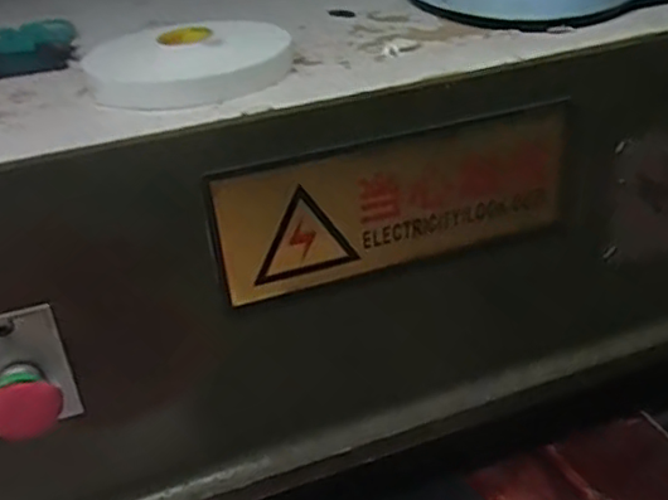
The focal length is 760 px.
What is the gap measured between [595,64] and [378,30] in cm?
18.1

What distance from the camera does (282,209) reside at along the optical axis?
504mm

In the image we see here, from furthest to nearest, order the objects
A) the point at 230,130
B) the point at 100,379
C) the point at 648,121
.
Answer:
the point at 648,121 > the point at 100,379 > the point at 230,130

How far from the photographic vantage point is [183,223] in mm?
491

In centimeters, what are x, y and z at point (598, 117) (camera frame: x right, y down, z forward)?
(19.5, -9.8, 55.6)

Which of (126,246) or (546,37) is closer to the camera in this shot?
(126,246)

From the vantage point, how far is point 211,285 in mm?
514

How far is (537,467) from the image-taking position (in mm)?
668

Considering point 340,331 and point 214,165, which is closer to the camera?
point 214,165

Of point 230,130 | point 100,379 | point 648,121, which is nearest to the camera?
point 230,130

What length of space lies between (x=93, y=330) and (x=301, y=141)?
0.600 feet

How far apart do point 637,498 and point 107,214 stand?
0.493 metres

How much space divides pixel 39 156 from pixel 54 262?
0.066m

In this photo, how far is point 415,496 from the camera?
2.101 ft

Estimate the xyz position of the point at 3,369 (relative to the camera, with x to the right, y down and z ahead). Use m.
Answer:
(-0.209, 0.076, 0.485)

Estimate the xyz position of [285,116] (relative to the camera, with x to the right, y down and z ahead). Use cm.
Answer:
(-3.1, -8.5, 48.5)

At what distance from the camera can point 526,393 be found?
0.651 metres

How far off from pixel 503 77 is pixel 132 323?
299 mm

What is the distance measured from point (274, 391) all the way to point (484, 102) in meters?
0.262

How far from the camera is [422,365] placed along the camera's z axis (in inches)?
23.75

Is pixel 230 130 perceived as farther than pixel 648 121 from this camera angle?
No

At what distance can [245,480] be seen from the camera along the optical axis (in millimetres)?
586

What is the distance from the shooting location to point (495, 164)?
553mm
